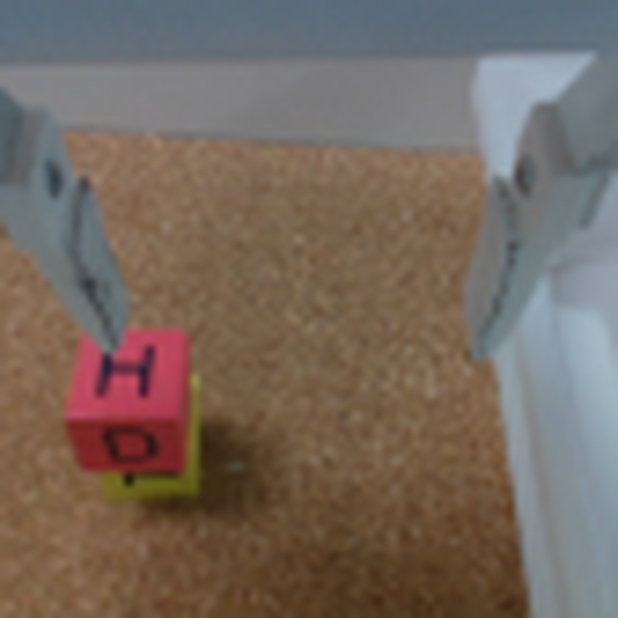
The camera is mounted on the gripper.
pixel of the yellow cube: (158,481)
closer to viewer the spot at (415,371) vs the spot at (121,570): the spot at (121,570)
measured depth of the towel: towel not found
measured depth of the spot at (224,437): 31.1 cm
